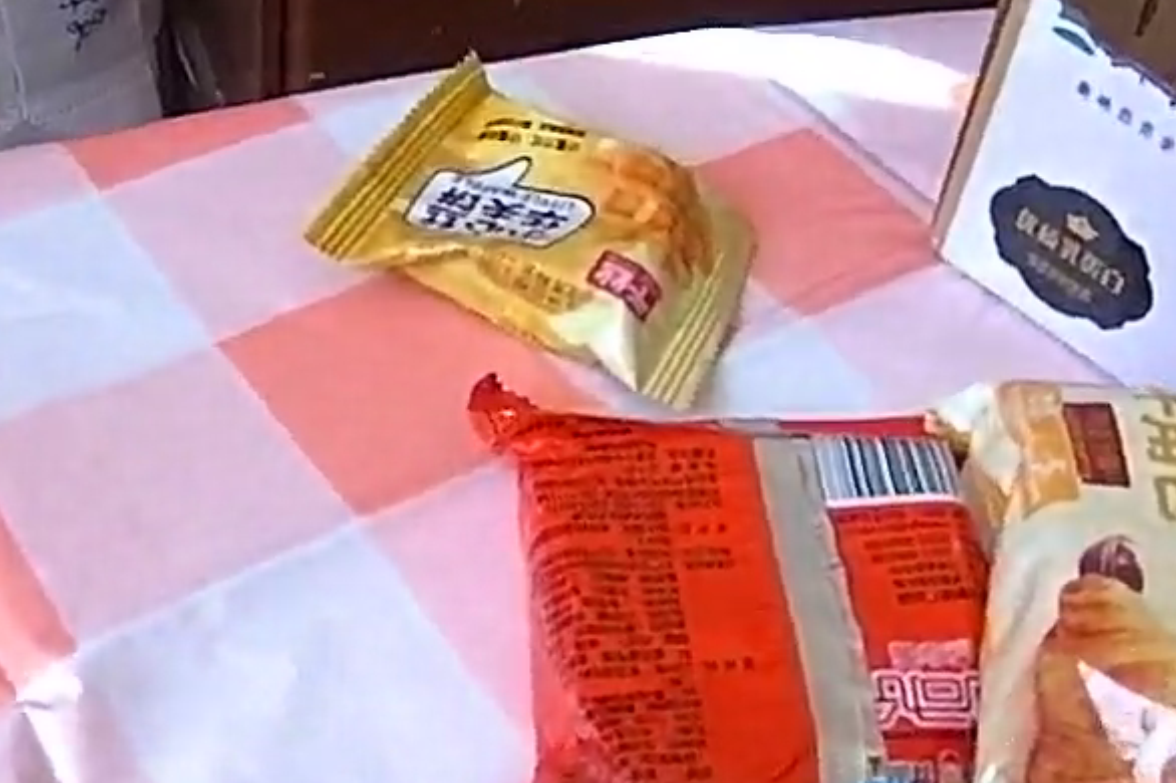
1. In a camera coordinate system whose z axis points into the scene, would the yellow packet at (538, 221) sit at a higher z than the croissant packet at (1174, 575)?
Options: yes | no
yes
2. With image rows numbered from the top starting at zero, is the row number of the croissant packet at (1174, 575) smaller than that of the yellow packet at (538, 221)?
Options: no | yes
no
3. To shift a zoomed-in viewing window from the yellow packet at (538, 221) over to the croissant packet at (1174, 575), would the window move right or left?
Options: left | right
right
4. To make the croissant packet at (1174, 575) as far from the camera as the yellow packet at (538, 221), which way would the croissant packet at (1174, 575) need to move, toward the camera or away from the camera?
Options: away from the camera | toward the camera
away from the camera
5. After rotating the image 180 degrees, is the yellow packet at (538, 221) on the left or right of the croissant packet at (1174, 575)?
Options: left | right
right
